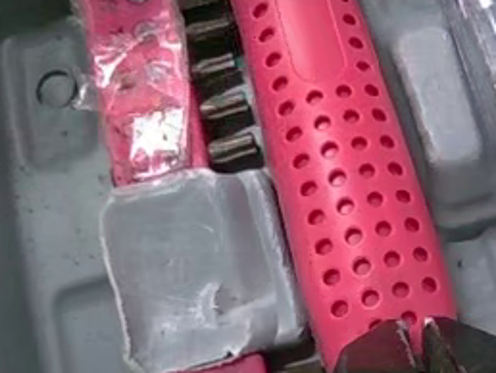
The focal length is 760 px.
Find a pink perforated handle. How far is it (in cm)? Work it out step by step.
Position in the image: (329, 110)
Edge pixels: (260, 122), (384, 87)
Span in pixels = sqrt((384 - 260)^2 + (122 - 87)^2) = 129 px
True span: about 2.1 cm
Depth = focal length * true span / span in pixels = 760 * 2.1 / 129 = 12.4 cm
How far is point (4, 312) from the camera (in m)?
0.128
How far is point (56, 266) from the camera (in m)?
0.134
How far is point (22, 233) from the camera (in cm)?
13.6
